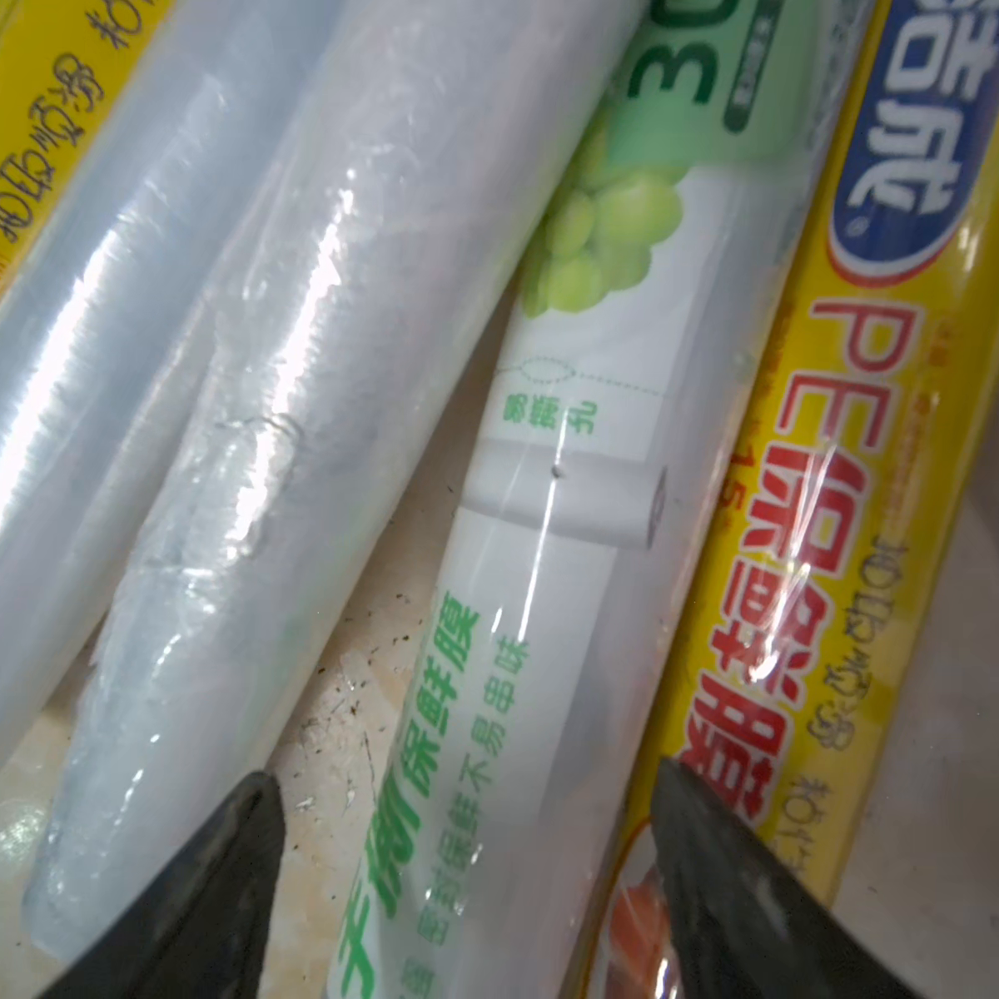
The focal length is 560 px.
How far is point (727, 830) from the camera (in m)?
0.076
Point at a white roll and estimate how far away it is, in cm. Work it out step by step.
Position in the image: (548, 564)
Endpoints: (470, 458), (704, 532)
Size in pixels = √((704 − 470)² + (532 − 458)²) = 245 px
True size ≈ 4.6 cm
Depth = focal length × true size / size in pixels = 560 × 4.6 / 245 = 10.5 cm
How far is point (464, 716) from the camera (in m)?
0.110
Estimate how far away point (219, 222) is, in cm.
10.4
